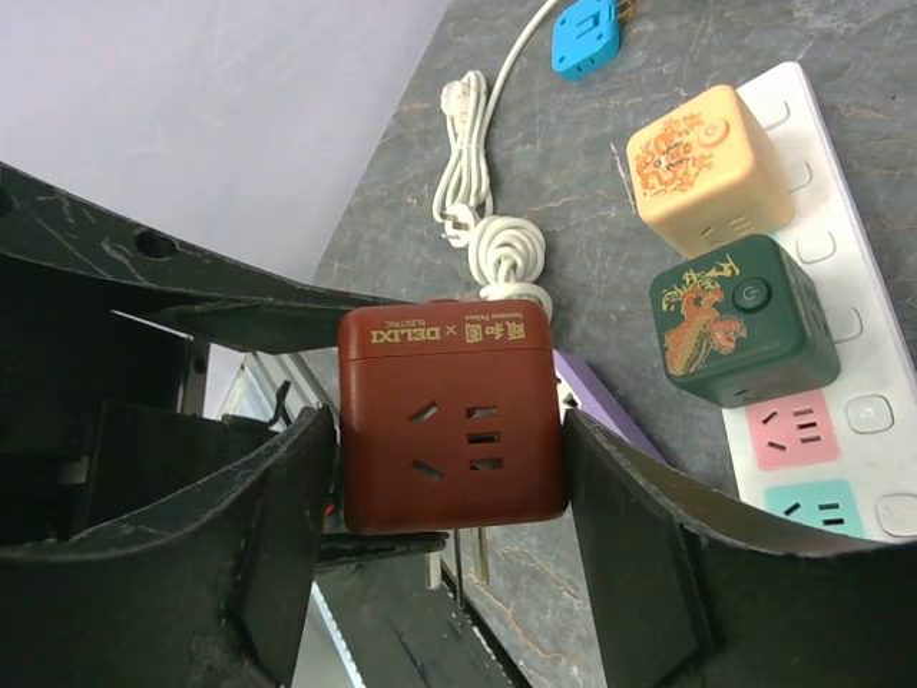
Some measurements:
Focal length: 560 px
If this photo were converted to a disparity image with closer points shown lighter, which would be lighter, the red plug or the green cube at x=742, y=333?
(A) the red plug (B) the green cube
A
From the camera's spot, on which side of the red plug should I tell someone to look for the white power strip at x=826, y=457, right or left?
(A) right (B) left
A
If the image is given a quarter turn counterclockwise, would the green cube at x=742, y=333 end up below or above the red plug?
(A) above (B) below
A
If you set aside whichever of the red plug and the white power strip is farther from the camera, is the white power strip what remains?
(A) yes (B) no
B
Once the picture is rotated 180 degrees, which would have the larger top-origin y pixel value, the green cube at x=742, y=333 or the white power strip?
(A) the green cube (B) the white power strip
A
